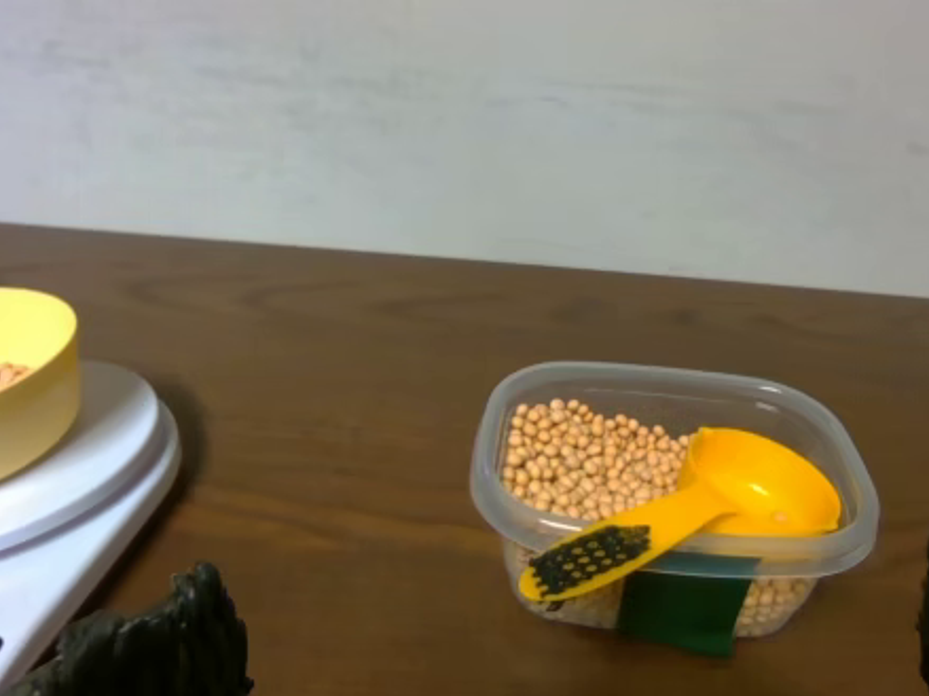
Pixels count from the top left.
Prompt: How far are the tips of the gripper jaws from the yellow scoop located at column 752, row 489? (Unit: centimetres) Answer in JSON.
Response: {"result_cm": 22.5}

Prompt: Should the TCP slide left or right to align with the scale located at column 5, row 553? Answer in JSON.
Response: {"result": "left"}

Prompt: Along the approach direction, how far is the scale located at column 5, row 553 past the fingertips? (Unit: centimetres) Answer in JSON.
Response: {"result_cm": 14.4}

